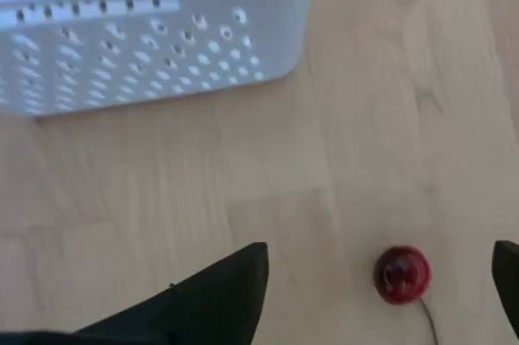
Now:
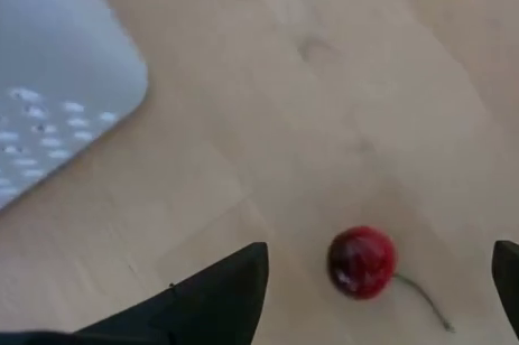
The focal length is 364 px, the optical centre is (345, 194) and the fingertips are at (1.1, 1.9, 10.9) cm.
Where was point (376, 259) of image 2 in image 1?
[415, 275]
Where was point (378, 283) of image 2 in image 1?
[408, 296]
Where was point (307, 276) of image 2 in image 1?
[352, 270]
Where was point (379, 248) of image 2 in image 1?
[420, 267]
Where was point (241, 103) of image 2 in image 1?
[355, 115]
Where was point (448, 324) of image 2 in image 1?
out of view
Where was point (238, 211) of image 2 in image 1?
[317, 193]
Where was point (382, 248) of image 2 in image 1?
[422, 268]
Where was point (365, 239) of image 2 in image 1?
[414, 257]
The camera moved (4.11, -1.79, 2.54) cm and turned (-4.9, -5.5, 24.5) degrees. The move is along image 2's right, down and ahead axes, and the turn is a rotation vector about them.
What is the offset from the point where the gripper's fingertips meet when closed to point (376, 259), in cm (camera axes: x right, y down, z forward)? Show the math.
In image 1: (415, 275)
Lens distortion: small
With the camera's turn undone = (415, 275) rotated by (4.9, 5.5, -24.5) degrees = (471, 201)
Shift in x = 471 - 376 = 95 px
Pixels from centre = 471 - 345 = 126 px
Depth = (focal length × move right - pixels from centre × move ahead) / shift = (364 × 4.11 - 126 × 2.54) / 95 = (1496.04 - 320.04) / 95 = 1176 / 95 = 12.4 cm
Right of the camera = (x - centre x) × depth / focal length = (376 - 345) × 12.4 / 364 = 1.1 cm
Down from the camera = (y - centre y) × depth / focal length = (259 - 194) × 12.4 / 364 = 2.2 cm
Offset = (right, down, depth) - fingertips = (1.1, 2.2, 12.4) - (1.1, 1.9, 10.9) = (0.0, 0.3, 1.5) cm
Would the fingertips close on that exact spot? maybe
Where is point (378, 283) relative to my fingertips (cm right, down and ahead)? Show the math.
In image 1: (408, 296)
Lens distortion: small
With the camera's turn undone = (408, 296) rotated by (4.9, 5.5, -24.5) degrees = (473, 223)
Shift in x = 473 - 378 = 95 px
Pixels from centre = 473 - 345 = 128 px
Depth = (focal length × move right - pixels from centre × move ahead) / shift = (364 × 4.11 - 128 × 2.54) / 95 = (1496.04 - 325.12) / 95 = 1170.92 / 95 = 12.3 cm
Right of the camera = (x - centre x) × depth / focal length = (378 - 345) × 12.3 / 364 = 1.1 cm
Down from the camera = (y - centre y) × depth / focal length = (283 - 194) × 12.3 / 364 = 3.0 cm
Offset = (right, down, depth) - fingertips = (1.1, 3.0, 12.3) - (1.1, 1.9, 10.9) = (0.0, 1.1, 1.4) cm
Would the fingertips close on that exact spot? maybe
